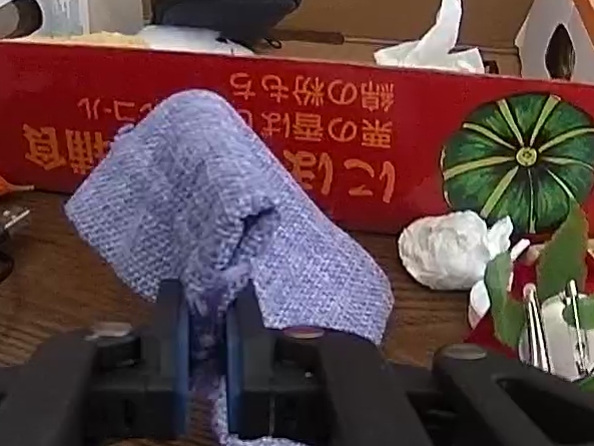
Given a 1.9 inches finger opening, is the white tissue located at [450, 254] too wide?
No
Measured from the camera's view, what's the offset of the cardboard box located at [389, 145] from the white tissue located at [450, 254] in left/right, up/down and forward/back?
0.7 inches left, 1.5 inches up, 0.8 inches forward
